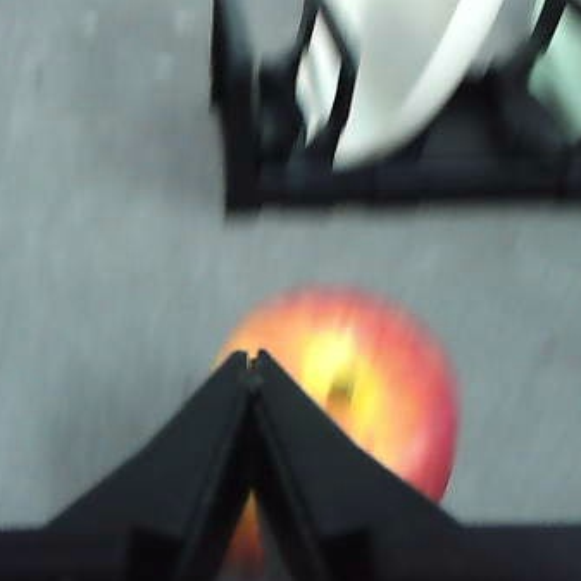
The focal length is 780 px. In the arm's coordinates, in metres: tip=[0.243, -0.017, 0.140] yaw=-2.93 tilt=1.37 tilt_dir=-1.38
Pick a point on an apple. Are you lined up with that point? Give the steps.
Apple: pixel (361, 356)
Where the gripper would land if lowered straight down: below the picture
Error right in the picture ≈ 0.033 m
Error up in the picture ≈ 0.072 m
Picture right, in the arm's axes = (cos(yaw), sin(yaw)) = (cos(-2.93), sin(-2.93)) = (-0.978, -0.210)
Picture up, in the arm's axes = (-sin(yaw), cos(yaw)) = (0.210, -0.978)
Move = error right · picture right + error up · picture up = 0.033 · (-0.978, -0.210) + 0.072 · (0.210, -0.978) = (-0.017, -0.077) m
Target = tip + move = (0.243, -0.017) + (-0.017, -0.077) = (0.226, -0.094) m
Length of the move = √((-0.017)² + (-0.077)²) = 0.079 m
Lined up (within 0.02 m)? 0.079 ≥ 0.02, so no
